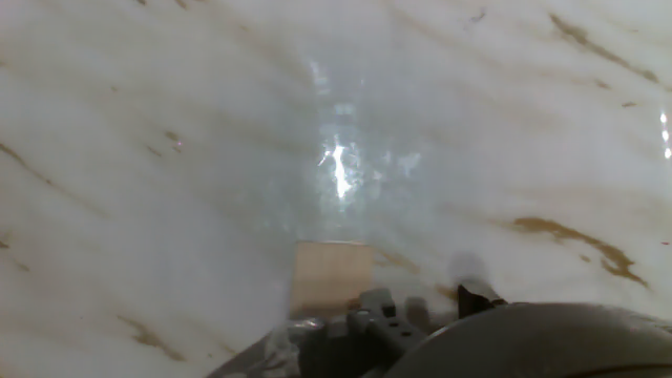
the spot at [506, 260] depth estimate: 34.7 cm
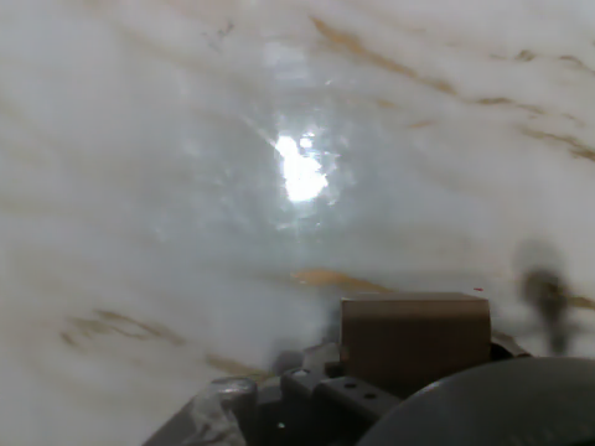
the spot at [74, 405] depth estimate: 34.5 cm
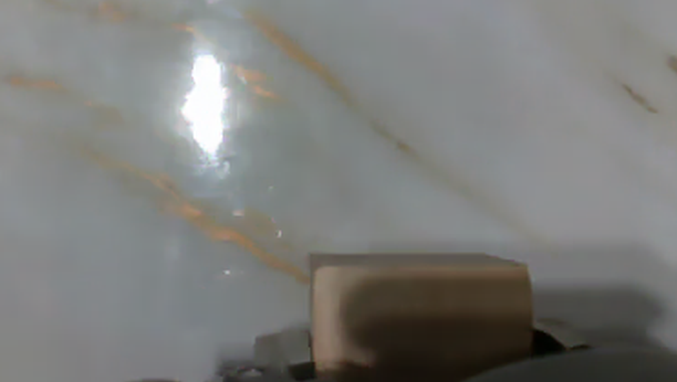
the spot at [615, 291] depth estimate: 27.5 cm
